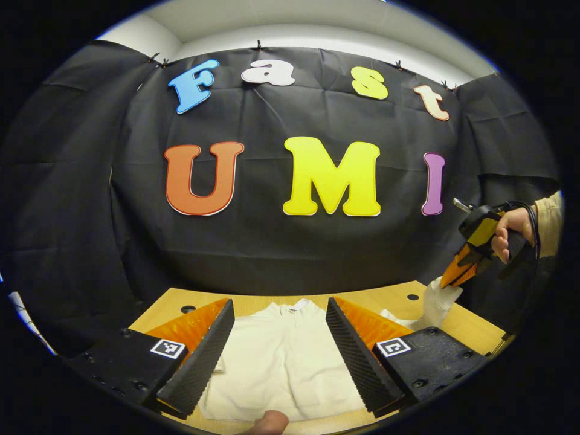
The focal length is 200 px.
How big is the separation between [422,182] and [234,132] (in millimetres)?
778

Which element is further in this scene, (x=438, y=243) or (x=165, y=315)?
(x=438, y=243)

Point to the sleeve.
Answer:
[432, 306]

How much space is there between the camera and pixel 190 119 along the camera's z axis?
590 mm

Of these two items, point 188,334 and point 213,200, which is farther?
point 213,200

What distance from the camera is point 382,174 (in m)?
0.644

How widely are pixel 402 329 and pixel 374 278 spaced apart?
2.292ft

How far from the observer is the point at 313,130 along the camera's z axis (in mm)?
616

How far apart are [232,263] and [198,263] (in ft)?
0.438

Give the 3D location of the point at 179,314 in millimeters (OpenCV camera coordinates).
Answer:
(-345, 347, 464)

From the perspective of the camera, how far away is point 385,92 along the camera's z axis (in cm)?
64.0

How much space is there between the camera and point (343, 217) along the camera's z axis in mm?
644

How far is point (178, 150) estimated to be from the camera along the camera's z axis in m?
0.593

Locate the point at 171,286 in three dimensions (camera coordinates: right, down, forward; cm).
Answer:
(-49.6, 32.8, 65.1)

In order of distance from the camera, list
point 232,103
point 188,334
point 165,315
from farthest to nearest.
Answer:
point 232,103 → point 165,315 → point 188,334

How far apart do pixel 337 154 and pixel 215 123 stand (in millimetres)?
463

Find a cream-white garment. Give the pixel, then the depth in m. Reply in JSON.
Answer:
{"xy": [281, 359], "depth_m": 0.313}

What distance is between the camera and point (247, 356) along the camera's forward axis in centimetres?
31.8

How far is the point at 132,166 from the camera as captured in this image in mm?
543
